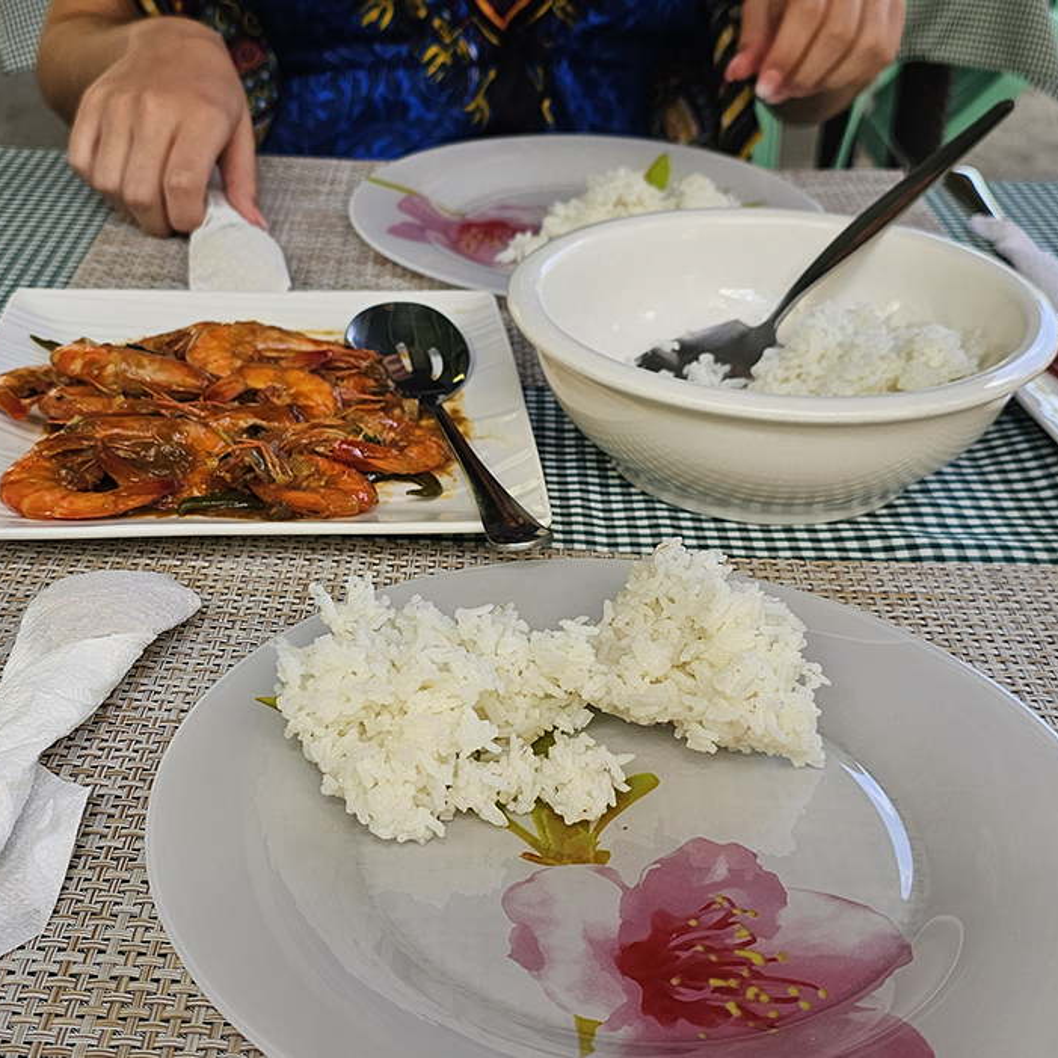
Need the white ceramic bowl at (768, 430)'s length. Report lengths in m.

0.196

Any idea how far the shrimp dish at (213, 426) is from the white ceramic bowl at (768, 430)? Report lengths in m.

0.205

